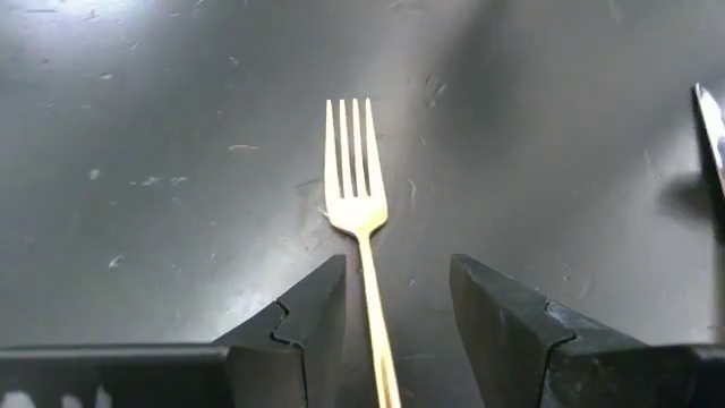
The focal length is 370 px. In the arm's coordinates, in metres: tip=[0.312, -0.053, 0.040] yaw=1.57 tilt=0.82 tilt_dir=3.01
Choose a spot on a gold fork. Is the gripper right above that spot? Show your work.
Gold fork: pixel (360, 196)
Where the gripper would land: (378, 300)
Gap right in the image ≈ -0.007 m
Gap up in the image ≈ 0.048 m
Image right, in the arm's axes = (cos(yaw), sin(yaw)) = (cos(1.57), sin(1.57)) = (0.001, 1.000)
Image up, in the arm's axes = (-sin(yaw), cos(yaw)) = (-1.000, 0.001)
Move = gap right · image right + gap up · image up = -0.007 · (0.001, 1.000) + 0.048 · (-1.000, 0.001) = (-0.048, -0.007) m
Goal = tip + move = (0.312, -0.053) + (-0.048, -0.007) = (0.264, -0.060) m
Length of the move = √((-0.048)² + (-0.007)²) = 0.049 m
Lined up (within 0.02 m)? 0.049 ≥ 0.02, so no
